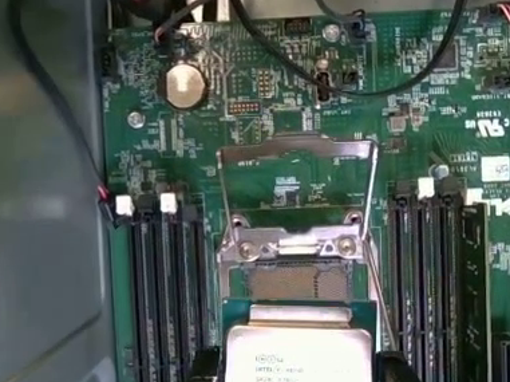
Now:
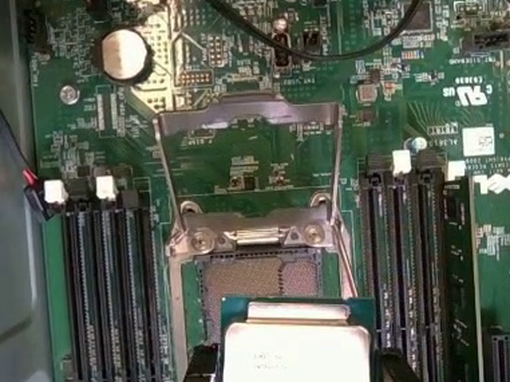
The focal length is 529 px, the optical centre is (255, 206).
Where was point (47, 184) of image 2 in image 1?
[118, 198]
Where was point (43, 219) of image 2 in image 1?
[112, 227]
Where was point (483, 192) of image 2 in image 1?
[498, 214]
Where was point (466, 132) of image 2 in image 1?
[484, 160]
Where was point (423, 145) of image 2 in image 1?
[446, 172]
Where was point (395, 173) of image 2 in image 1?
[420, 197]
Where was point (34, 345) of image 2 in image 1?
[102, 335]
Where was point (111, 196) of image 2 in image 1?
[173, 210]
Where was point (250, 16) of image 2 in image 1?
[296, 54]
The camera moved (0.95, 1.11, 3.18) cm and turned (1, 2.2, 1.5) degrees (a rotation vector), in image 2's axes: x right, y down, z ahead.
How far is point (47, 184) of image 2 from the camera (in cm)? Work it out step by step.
Same point in image 1: (118, 198)
Lens distortion: small
Without the rotation = (118, 198) rotated by (-1, -2.2, -1.5) degrees = (96, 211)
Parallax in x = 96 - 47 = 49 px
Pixels from centre = 96 - 255 = -159 px
Depth = (focal length · move right - pixels from centre · move ahead) / parallax = (529 · 0.95 - (-159) · 3.18) / 49 = (502.55 - (-505.62)) / 49 = 1008.17 / 49 = 20.6 cm
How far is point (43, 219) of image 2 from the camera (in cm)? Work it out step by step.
Same point in image 1: (112, 227)
Lens distortion: small
Without the rotation = (112, 227) rotated by (-1, -2.2, -1.5) degrees = (91, 241)
Parallax in x = 91 - 43 = 48 px
Pixels from centre = 91 - 255 = -164 px
Depth = (focal length · move right - pixels from centre · move ahead) / parallax = (529 · 0.95 - (-164) · 3.18) / 48 = (502.55 - (-521.52)) / 48 = 1024.07 / 48 = 21.3 cm
